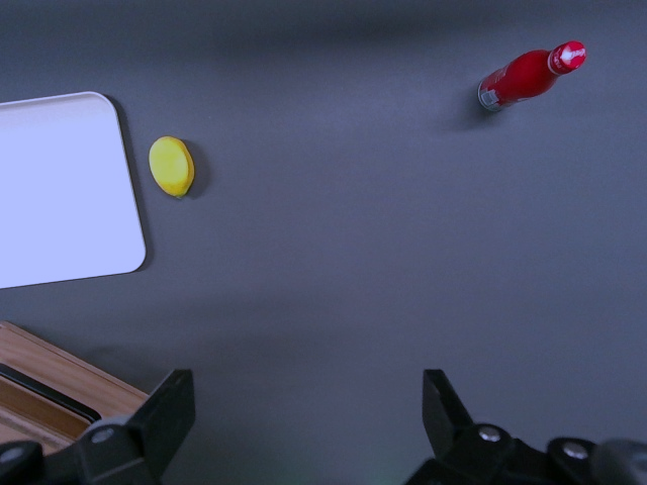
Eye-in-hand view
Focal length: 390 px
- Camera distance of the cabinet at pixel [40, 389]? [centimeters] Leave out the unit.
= 51.3
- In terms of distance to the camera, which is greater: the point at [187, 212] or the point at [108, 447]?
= point at [187, 212]
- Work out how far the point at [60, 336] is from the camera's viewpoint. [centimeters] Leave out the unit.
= 62.9
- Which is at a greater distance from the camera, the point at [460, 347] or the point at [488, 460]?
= point at [460, 347]
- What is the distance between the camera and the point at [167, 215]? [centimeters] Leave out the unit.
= 59.5
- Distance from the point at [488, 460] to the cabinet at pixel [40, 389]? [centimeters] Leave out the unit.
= 61.6
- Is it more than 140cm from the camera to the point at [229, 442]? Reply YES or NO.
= NO
